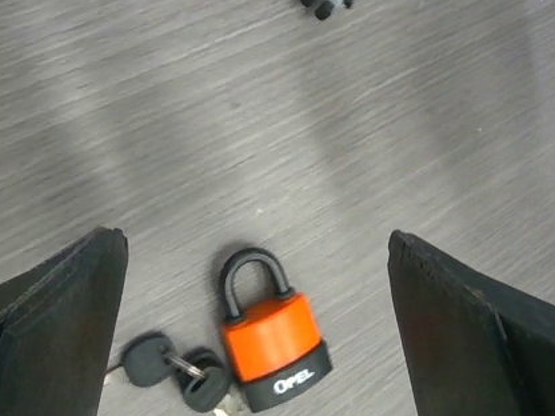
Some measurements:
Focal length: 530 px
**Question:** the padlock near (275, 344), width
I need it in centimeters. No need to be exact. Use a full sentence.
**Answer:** The real width of the padlock near (275, 344) is roughly 4 cm.

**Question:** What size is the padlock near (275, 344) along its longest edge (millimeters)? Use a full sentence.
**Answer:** Judging from the image, the padlock near (275, 344) is about 72 mm long.

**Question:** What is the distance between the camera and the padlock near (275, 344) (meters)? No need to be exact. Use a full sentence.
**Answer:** The padlock near (275, 344) appears at a camera distance of 0.24 m.

